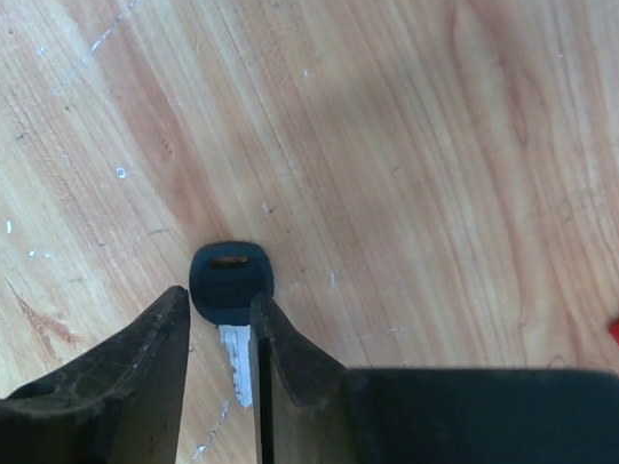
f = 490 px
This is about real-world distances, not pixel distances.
(1) How far is the point at (617, 311) from the point at (299, 111)? Answer in a sentence.
Solution: The point at (617, 311) and the point at (299, 111) are 13.0 centimeters apart.
(2) which one closer to camera, the point at (617, 311) or the point at (23, 166)? Answer in a sentence.
Solution: Of the point at (617, 311) and the point at (23, 166), the one in front from the camera's view is the point at (23, 166).
(3) Looking at this photo, is the point at (46, 4) or the point at (452, 144) farther from where the picture was taken? Answer in a sentence.
Solution: Seen from the camera, of the point at (46, 4) and the point at (452, 144) the further one is the point at (452, 144).
(4) What's the z-distance of the point at (299, 111) from the camera? Answer in a sentence.
Solution: The point at (299, 111) has a depth from the camera of 14.4 centimeters.
(5) Are the camera and the point at (546, 26) separated by more than 30 centimeters? Return a boolean.
Solution: False
(6) Check: the point at (238, 410) nearer than 10 centimeters to camera? Return a boolean.
Solution: False
